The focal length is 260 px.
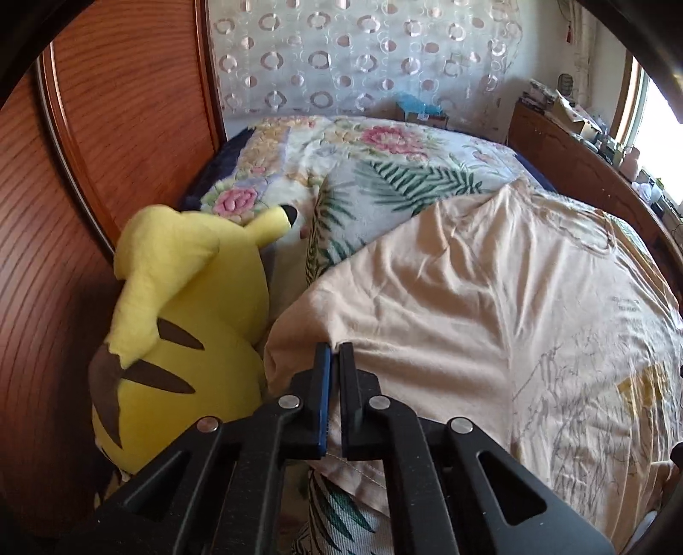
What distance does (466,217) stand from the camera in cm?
20.2

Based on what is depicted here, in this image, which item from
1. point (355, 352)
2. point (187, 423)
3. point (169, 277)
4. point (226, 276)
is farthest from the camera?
point (226, 276)

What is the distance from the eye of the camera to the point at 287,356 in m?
0.139

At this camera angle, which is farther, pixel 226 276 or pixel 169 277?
pixel 226 276

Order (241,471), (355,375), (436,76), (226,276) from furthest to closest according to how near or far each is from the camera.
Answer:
(436,76)
(226,276)
(355,375)
(241,471)

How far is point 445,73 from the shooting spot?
4.177 ft

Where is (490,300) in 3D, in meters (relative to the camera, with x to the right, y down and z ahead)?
(0.103, 0.009, 0.154)

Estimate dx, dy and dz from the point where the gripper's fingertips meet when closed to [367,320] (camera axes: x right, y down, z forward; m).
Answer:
(0.018, -0.016, 0.012)

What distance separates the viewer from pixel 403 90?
142.2cm

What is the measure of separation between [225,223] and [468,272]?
306mm

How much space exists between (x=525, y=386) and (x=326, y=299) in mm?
132

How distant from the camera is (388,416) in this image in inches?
2.77

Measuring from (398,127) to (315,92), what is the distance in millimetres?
822

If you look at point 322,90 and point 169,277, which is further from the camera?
point 322,90

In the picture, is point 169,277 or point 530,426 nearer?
point 530,426

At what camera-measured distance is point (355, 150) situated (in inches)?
33.97

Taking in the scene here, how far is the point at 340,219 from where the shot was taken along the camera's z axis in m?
0.198

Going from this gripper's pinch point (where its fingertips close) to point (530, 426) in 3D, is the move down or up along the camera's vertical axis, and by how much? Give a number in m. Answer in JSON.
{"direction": "down", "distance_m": 0.045}

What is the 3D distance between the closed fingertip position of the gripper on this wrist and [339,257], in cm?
7.1

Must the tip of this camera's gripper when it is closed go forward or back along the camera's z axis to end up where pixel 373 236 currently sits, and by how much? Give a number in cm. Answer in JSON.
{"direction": "forward", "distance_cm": 5.8}

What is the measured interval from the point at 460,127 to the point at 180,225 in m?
2.089

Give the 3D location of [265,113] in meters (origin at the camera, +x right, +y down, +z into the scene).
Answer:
(-0.492, -1.236, 1.547)

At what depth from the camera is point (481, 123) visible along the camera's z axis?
60.14 inches

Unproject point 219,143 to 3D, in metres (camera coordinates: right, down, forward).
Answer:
(-0.472, -0.587, 0.894)

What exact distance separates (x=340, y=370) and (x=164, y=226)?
256 mm

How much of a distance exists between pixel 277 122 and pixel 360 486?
1.210 m

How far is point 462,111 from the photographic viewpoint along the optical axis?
4.846 feet
